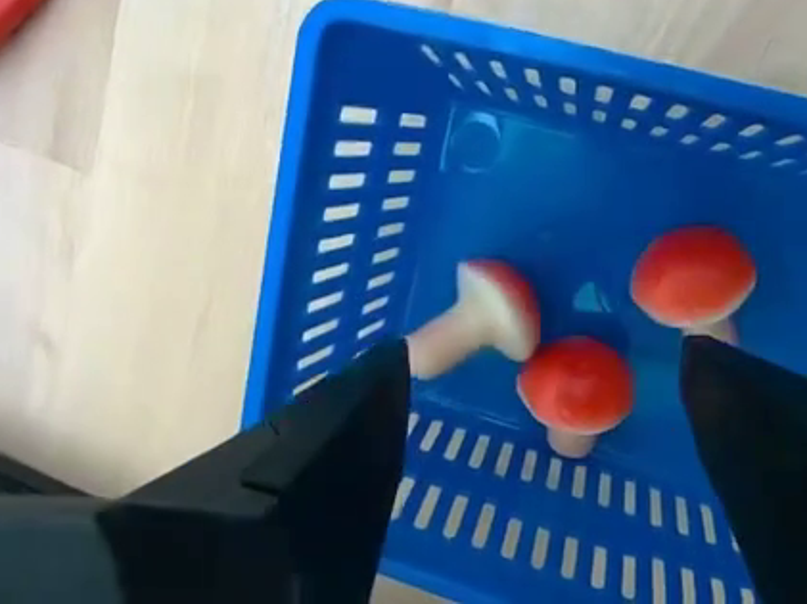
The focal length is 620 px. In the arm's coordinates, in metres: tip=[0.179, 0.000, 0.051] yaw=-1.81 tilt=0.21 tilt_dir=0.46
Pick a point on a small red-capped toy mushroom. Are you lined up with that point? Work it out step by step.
Small red-capped toy mushroom: pixel (576, 380)
Going straight down, the gripper lands at: (553, 294)
Gap right in the image ≈ 0.007 m
Gap up in the image ≈ -0.015 m
Image right, in the arm's axes = (cos(yaw), sin(yaw)) = (cos(-1.81), sin(-1.81)) = (-0.237, -0.972)
Image up, in the arm's axes = (-sin(yaw), cos(yaw)) = (0.972, -0.237)
Move = gap right × image right + gap up × image up = 0.007 × (-0.237, -0.972) + (-0.015) × (0.972, -0.237) = (-0.016, -0.003) m
Target = tip + move = (0.179, 0.000) + (-0.016, -0.003) = (0.163, -0.003) m
Distance to move = √((-0.016)² + (-0.003)²) = 0.016 m
Lined up (within 0.02 m)? 0.016 < 0.02, so yes
